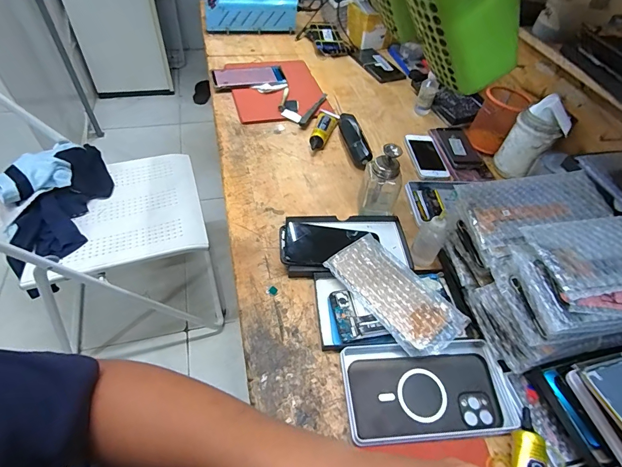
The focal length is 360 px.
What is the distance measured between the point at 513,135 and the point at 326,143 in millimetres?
321

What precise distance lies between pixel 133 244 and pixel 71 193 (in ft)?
0.683

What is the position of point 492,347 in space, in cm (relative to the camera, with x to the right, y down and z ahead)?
(21.0, 13.2, 41.4)

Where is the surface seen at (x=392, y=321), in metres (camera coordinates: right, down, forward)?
(0.097, 0.105, 0.430)

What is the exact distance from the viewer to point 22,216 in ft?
2.711

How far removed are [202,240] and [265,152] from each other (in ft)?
1.063

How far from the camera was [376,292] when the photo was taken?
17.77 inches

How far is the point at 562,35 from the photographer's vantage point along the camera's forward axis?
53.3cm

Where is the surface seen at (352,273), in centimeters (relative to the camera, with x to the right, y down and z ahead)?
(5.4, 5.2, 46.8)

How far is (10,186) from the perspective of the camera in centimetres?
80.7

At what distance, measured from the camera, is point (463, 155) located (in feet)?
2.185

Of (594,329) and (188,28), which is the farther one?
(188,28)

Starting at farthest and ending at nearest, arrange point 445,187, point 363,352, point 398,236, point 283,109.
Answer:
point 283,109
point 445,187
point 398,236
point 363,352

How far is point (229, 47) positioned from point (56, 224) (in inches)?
23.97

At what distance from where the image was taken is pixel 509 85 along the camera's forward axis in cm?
67.7

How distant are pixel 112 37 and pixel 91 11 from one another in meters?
0.140

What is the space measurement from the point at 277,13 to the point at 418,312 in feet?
2.886

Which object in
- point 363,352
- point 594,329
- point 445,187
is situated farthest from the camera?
point 445,187

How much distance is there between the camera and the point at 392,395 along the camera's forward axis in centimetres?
39.3

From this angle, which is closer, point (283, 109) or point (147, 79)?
point (283, 109)

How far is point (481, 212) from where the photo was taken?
42.1 cm

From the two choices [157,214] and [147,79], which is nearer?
[157,214]

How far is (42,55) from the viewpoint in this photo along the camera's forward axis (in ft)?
5.091
